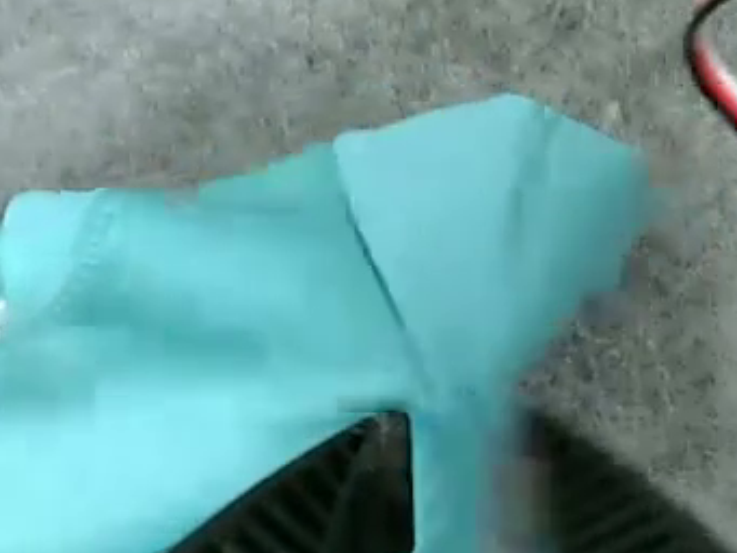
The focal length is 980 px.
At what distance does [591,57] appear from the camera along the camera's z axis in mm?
265

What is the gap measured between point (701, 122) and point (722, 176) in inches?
0.63

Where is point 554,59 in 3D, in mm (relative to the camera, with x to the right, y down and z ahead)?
(51, -59, 265)

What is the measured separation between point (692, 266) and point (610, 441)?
0.053 metres

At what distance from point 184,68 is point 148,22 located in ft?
0.050

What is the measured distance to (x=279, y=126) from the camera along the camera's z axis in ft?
0.875

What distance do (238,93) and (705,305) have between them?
0.139 m

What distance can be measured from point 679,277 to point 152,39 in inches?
6.14

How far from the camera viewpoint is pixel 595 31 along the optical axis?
265mm

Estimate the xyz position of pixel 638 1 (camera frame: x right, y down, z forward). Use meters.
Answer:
(0.074, -0.076, 0.265)

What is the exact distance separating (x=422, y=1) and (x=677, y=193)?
3.44 inches

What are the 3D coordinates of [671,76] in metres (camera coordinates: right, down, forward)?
(0.083, -0.055, 0.265)

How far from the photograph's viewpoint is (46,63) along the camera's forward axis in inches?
10.55

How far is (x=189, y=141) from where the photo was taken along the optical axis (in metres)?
0.267

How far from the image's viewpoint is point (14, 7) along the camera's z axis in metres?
0.269

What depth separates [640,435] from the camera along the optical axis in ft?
0.859

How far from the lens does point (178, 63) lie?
0.878ft

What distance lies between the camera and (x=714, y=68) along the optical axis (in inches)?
10.40
